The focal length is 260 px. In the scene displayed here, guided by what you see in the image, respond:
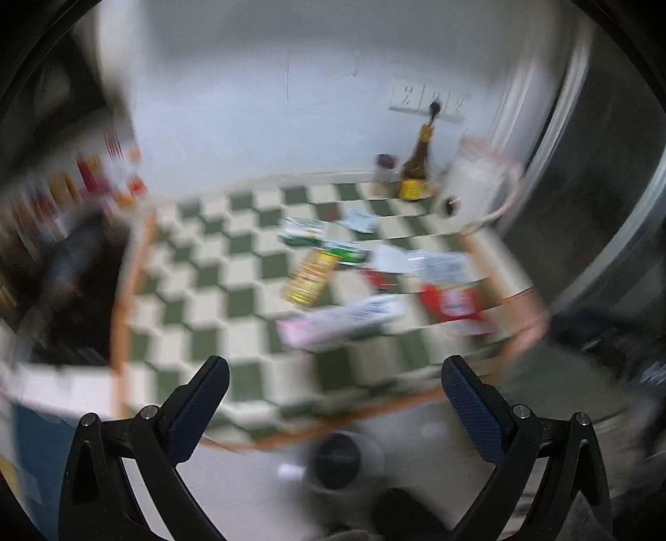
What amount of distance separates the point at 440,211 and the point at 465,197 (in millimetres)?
90

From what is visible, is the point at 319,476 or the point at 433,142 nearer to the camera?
the point at 433,142

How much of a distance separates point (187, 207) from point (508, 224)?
0.979 metres

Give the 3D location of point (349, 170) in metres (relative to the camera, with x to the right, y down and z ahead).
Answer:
(0.042, -0.334, 0.705)

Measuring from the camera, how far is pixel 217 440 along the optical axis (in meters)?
0.396

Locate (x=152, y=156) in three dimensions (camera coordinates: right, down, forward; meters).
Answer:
(-0.475, -0.328, 0.475)

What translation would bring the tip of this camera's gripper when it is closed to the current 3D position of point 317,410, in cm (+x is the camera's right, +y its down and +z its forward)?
(-3.2, 19.2, 28.0)

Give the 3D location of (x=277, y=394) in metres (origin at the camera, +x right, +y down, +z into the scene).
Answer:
(-0.093, 0.179, 0.374)

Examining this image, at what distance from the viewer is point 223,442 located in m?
0.409

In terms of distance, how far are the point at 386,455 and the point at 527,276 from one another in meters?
0.942

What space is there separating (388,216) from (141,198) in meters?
0.715

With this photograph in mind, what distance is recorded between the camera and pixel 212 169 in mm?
579

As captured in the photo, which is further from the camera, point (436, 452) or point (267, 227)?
point (436, 452)

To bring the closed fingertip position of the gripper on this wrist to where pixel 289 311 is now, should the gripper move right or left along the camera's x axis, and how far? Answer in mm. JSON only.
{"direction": "left", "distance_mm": 85}

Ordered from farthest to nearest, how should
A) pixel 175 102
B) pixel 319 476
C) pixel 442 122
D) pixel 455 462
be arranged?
pixel 455 462, pixel 319 476, pixel 442 122, pixel 175 102

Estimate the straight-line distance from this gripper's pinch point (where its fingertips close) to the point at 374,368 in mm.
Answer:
310

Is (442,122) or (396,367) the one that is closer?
(396,367)

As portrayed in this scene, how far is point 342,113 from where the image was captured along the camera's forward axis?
1.802 ft

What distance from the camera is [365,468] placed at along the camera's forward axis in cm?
71.9

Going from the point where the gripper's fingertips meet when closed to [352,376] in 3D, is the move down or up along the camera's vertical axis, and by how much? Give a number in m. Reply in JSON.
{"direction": "down", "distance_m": 0.121}

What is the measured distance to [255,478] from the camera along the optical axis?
0.838 metres

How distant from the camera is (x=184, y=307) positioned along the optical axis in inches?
17.74

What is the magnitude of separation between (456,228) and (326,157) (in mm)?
410

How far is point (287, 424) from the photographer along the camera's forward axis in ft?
1.388

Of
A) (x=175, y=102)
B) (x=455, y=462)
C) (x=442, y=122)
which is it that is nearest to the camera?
(x=175, y=102)

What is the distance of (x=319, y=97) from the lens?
50.0 cm

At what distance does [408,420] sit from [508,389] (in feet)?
1.629
